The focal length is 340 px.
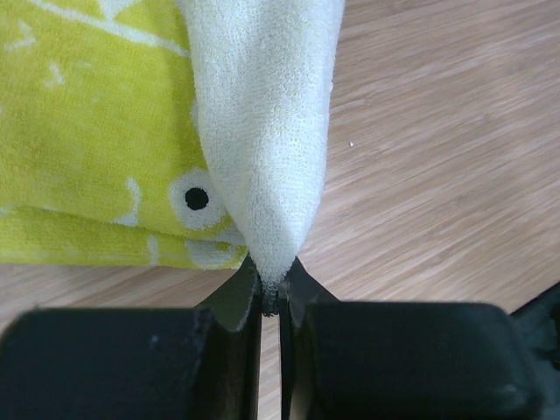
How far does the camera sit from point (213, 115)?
0.124 m

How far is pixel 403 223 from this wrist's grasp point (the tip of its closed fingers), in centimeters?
8.5

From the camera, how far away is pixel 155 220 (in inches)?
5.25

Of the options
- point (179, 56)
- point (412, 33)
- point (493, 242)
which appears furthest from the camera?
point (493, 242)

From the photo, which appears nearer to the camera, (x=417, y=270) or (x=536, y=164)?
(x=417, y=270)

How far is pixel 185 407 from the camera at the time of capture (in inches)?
1.14

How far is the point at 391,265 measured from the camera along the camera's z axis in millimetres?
192

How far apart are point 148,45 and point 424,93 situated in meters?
0.143

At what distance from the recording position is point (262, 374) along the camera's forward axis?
173 mm

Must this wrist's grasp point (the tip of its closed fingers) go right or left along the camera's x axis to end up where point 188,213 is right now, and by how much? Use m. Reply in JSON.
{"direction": "left", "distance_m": 0.033}

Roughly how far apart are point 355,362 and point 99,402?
0.022 metres

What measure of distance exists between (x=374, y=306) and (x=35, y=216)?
0.134 meters

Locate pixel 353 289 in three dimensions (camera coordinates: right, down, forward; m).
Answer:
(0.040, 0.042, 0.186)

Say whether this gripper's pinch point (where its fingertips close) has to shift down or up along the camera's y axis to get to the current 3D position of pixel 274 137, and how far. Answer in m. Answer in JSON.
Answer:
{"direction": "up", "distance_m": 0.042}

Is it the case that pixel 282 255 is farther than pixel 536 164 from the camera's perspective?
No

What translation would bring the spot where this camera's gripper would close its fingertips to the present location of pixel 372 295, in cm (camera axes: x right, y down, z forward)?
(5.4, 2.8, 4.1)

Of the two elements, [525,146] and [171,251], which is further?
[525,146]

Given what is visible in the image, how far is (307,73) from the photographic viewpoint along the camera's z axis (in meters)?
0.116

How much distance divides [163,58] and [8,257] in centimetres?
9.4

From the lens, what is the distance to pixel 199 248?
0.144 metres

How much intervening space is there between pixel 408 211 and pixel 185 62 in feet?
0.449

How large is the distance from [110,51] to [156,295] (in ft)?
0.328

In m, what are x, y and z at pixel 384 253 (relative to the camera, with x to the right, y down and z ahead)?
(0.057, 0.023, 0.190)

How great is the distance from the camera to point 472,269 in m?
0.214

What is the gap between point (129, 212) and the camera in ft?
0.428

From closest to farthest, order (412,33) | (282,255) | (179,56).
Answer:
(282,255) → (179,56) → (412,33)

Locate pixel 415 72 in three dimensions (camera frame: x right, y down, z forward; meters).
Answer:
(0.073, -0.076, 0.185)
